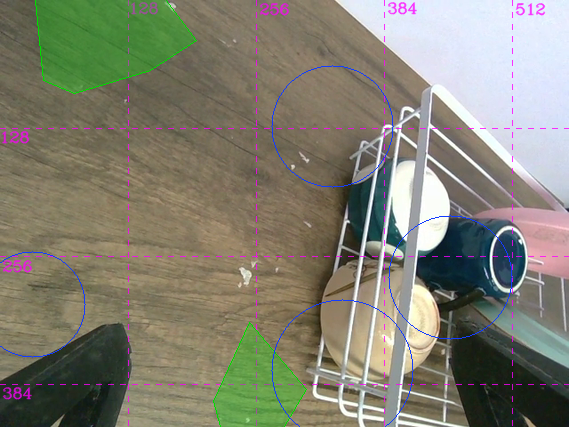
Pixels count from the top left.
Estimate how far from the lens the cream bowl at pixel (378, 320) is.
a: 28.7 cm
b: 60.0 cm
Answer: a
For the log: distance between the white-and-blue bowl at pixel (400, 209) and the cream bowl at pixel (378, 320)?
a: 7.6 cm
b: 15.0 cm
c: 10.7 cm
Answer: c
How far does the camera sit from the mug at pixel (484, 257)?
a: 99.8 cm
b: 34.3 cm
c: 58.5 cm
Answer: b
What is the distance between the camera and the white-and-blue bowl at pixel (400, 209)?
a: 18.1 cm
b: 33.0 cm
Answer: b
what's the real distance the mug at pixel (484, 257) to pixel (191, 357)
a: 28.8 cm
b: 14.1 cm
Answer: a
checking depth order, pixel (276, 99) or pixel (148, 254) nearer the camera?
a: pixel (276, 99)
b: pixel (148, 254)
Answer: b
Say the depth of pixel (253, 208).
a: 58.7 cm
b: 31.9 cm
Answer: b
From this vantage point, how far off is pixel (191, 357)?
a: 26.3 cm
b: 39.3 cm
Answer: a
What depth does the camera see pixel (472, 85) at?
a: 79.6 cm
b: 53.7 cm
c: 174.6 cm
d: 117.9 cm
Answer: b
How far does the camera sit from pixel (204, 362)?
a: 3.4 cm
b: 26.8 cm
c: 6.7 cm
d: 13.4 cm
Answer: b
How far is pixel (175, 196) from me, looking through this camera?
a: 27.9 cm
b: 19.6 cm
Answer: a
